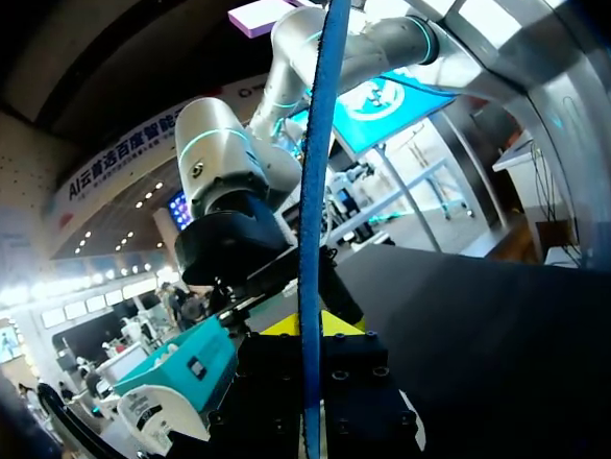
1. If I'm looking through this camera, how far away is the spot at <400, 208>, in inches? Round it. Digits only.
158
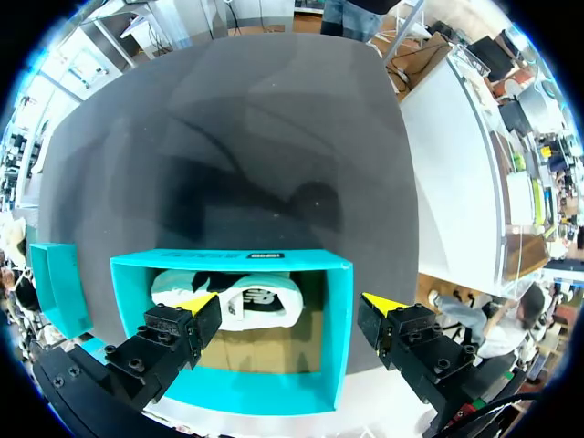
2. If I'm looking through this camera, how far away is the spot at <380, 210>, in inches? Round it. Digits only.
15
